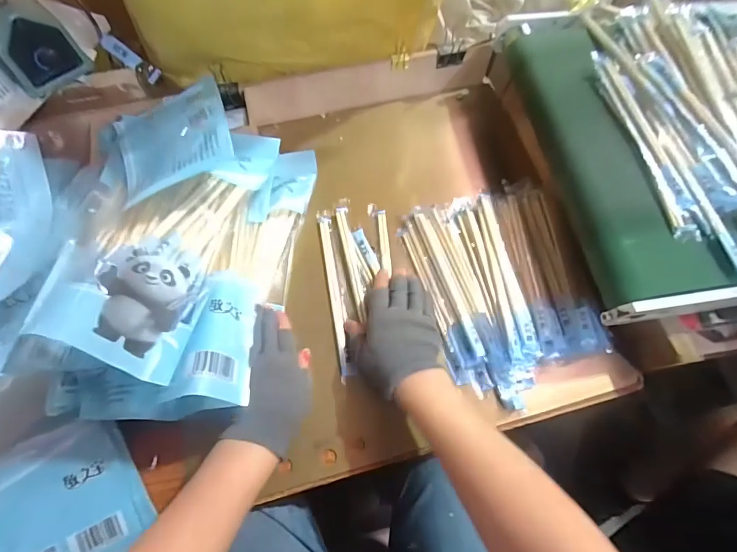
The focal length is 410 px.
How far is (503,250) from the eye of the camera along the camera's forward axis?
510 mm

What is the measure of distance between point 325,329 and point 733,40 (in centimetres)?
61.8

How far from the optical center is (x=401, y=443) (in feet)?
1.449

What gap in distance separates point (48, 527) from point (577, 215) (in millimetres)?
646

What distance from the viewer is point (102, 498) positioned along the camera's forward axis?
0.408m

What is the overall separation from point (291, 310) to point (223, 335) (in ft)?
0.369

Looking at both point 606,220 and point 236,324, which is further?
point 606,220

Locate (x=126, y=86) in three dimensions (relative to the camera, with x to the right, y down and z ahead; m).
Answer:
(-0.308, -0.243, 0.518)

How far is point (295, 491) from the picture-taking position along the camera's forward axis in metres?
0.427

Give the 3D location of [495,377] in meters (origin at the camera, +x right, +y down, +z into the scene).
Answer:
(0.147, 0.118, 0.469)

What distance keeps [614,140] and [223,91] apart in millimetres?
489

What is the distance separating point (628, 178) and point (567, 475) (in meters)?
0.711

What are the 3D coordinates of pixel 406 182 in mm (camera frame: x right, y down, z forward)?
(77, -190, 824)

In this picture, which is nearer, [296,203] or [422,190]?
[296,203]

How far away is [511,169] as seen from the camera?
60.4 centimetres

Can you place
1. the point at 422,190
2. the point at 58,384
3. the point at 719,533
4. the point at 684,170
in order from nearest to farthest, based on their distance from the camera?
the point at 58,384, the point at 684,170, the point at 719,533, the point at 422,190

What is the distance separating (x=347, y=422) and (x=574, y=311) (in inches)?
11.59

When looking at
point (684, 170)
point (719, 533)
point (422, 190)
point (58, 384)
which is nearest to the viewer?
point (58, 384)

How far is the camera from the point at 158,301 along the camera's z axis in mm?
354

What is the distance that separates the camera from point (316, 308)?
49.9 cm

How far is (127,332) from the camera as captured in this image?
327 millimetres

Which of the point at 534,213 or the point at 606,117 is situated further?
the point at 534,213

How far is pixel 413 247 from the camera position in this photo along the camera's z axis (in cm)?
53.1
